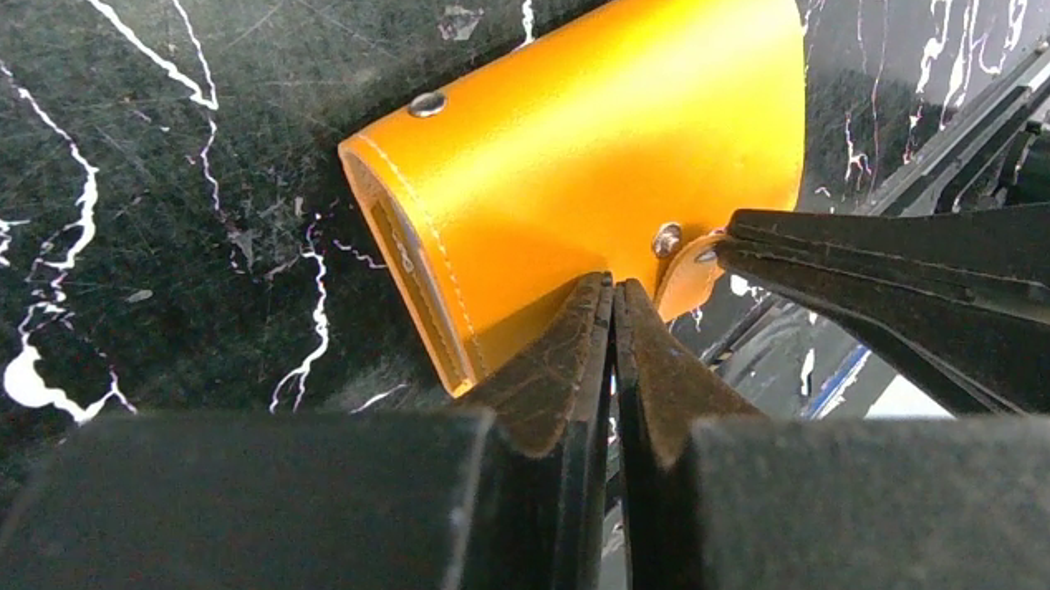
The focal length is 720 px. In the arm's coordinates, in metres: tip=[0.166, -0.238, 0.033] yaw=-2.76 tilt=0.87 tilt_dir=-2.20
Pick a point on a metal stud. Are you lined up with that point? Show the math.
Metal stud: pixel (429, 101)
Spot straight below the gripper: (523, 241)
Offset right in the picture ≈ -0.027 m
Offset up in the picture ≈ 0.043 m
Picture right, in the arm's axes = (cos(yaw), sin(yaw)) = (cos(-2.76), sin(-2.76)) = (-0.928, -0.372)
Picture up, in the arm's axes = (-sin(yaw), cos(yaw)) = (0.372, -0.928)
Move = offset right * picture right + offset up * picture up = -0.027 * (-0.928, -0.372) + 0.043 * (0.372, -0.928) = (0.041, -0.030) m
New position = tip + move = (0.166, -0.238) + (0.041, -0.030) = (0.207, -0.268) m
Distance to move = sqrt(0.041^2 + (-0.030)^2) = 0.051 m
Lined up (within 0.02 m)? 0.051 >= 0.02, so no
